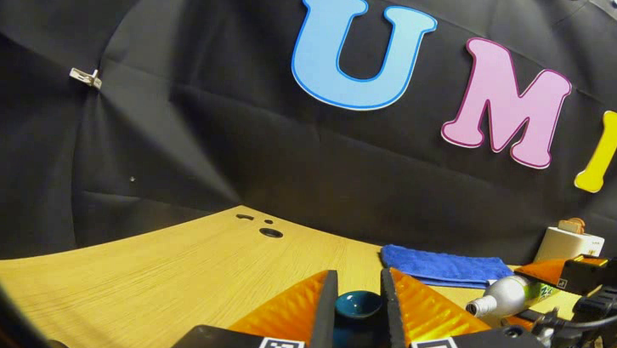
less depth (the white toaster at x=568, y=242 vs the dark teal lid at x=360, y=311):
dark teal lid
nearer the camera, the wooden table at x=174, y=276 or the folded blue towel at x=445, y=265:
wooden table
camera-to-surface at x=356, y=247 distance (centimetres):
63.7
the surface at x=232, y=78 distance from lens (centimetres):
61.0
